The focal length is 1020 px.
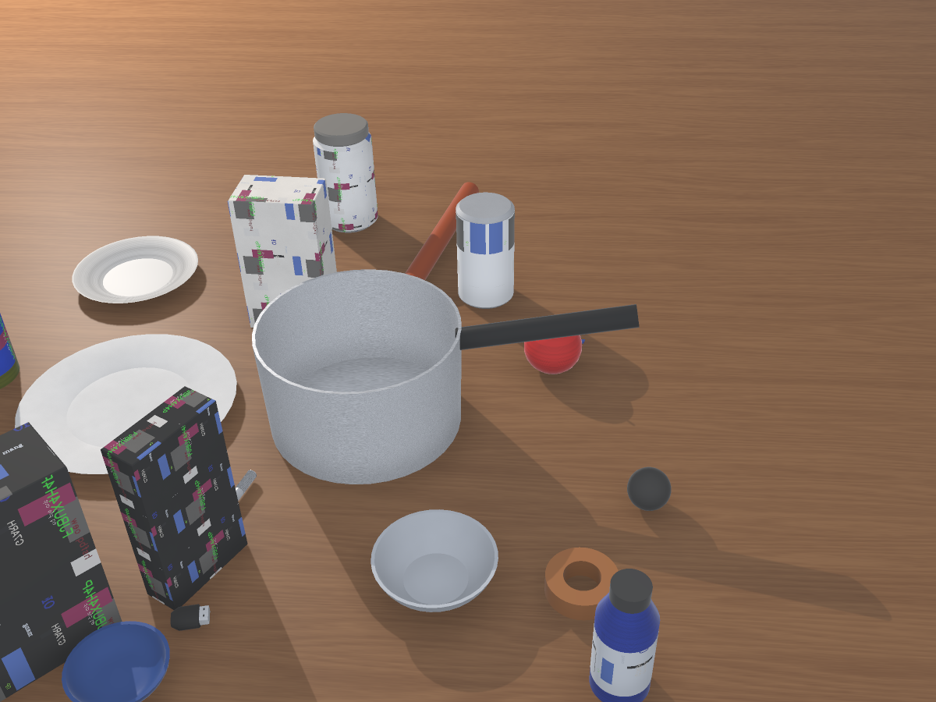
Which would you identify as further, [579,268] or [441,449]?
[579,268]

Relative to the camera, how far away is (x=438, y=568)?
0.885 m

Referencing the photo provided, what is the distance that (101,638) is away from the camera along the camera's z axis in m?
0.820

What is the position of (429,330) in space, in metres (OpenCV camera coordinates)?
(-0.040, -0.022, 1.068)

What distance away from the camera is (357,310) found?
108.3 centimetres

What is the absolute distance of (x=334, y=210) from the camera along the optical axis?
51.72 inches

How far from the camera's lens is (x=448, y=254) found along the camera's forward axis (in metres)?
1.291

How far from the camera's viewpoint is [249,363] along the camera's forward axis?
3.684ft

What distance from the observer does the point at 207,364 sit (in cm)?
110.3

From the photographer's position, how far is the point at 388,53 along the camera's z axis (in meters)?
1.821

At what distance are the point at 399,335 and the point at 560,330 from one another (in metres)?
0.214

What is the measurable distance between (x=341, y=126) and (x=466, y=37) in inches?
27.13

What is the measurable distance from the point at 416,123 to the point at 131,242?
0.503 meters

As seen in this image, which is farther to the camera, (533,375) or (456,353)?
(533,375)

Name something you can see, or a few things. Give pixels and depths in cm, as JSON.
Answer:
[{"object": "box", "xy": [177, 495], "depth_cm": 80.9}]

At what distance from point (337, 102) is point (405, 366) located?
0.709 m

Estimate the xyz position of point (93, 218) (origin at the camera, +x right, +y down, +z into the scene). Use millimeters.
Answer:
(-505, -178, 1377)

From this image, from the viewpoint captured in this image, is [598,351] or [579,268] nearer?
[598,351]
